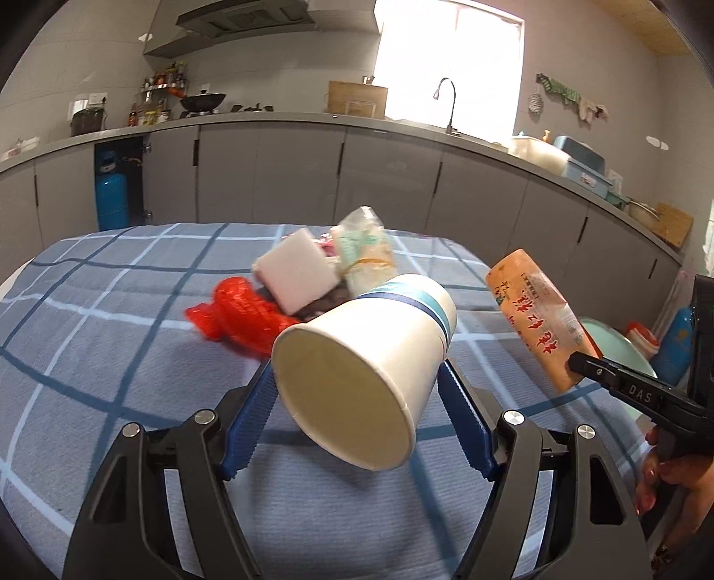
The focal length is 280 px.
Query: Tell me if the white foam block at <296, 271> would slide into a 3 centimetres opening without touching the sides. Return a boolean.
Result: False
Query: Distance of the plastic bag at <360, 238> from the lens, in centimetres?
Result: 24.0 centimetres.
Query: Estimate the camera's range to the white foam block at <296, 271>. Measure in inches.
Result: 8.8 inches.
